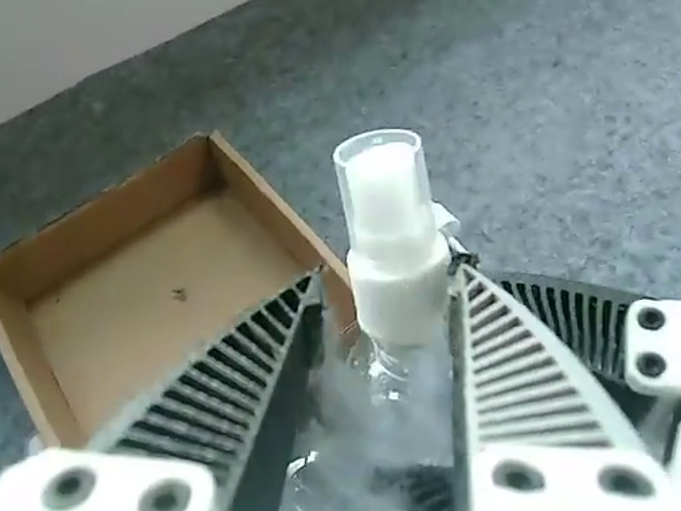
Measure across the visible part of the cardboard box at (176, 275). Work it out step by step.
True size ≈ 15.7 cm
Endpoints: (3, 354), (300, 219)
Size in pixels = √((300 − 3)² + (354 − 219)²) = 326 px
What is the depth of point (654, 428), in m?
0.12
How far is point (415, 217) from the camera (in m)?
0.13
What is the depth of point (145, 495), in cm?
7.3
